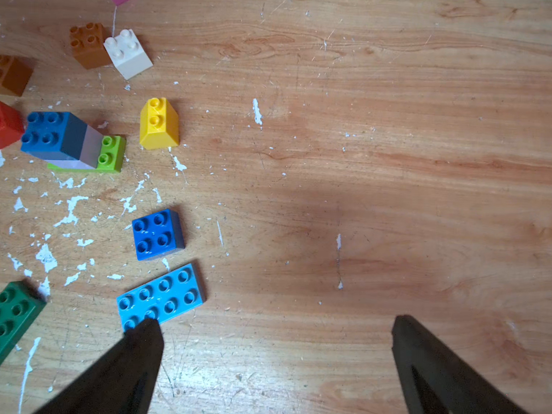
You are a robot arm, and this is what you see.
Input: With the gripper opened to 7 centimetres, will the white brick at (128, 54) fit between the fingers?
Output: yes
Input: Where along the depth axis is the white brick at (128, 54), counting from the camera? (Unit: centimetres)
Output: 24.2
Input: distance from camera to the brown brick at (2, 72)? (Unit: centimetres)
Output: 24.1
